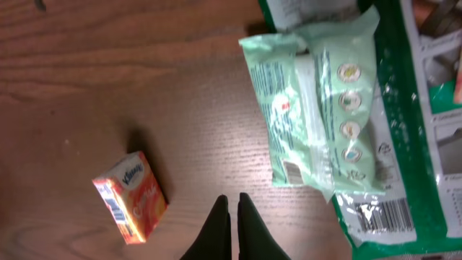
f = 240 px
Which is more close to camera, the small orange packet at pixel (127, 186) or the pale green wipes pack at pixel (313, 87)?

pale green wipes pack

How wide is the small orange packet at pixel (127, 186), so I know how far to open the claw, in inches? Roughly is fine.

2

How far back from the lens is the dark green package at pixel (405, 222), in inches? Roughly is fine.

7

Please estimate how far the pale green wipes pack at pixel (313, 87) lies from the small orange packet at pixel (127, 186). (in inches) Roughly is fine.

7

